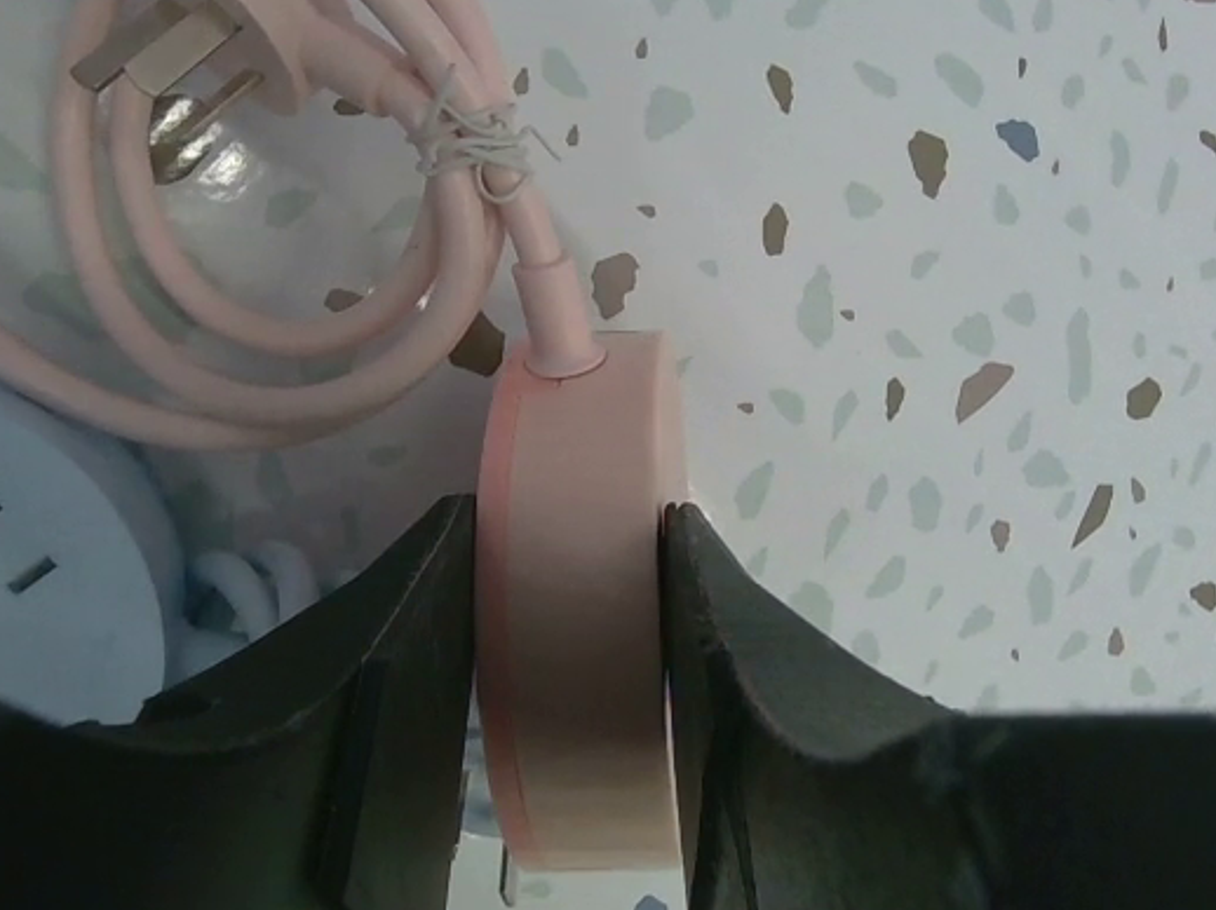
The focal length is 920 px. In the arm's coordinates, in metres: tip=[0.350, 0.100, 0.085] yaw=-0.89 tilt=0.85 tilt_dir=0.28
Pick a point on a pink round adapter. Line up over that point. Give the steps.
Pink round adapter: at (578, 453)
Spot straight below the gripper: (570, 517)
Offset right in the picture ≈ -0.004 m
Offset up in the picture ≈ 0.013 m
Picture right, in the arm's axes = (cos(yaw), sin(yaw)) = (cos(-0.89), sin(-0.89)) = (0.629, -0.777)
Picture up, in the arm's axes = (-sin(yaw), cos(yaw)) = (0.777, 0.629)
Move = offset right × picture right + offset up × picture up = -0.004 × (0.629, -0.777) + 0.013 × (0.777, 0.629) = (0.008, 0.011) m
Target = tip + move = (0.350, 0.100) + (0.008, 0.011) = (0.358, 0.111) m
Distance to move = √(0.008² + 0.011²) = 0.014 m
Already lined up (within 0.02 m)? 0.014 < 0.02, so yes
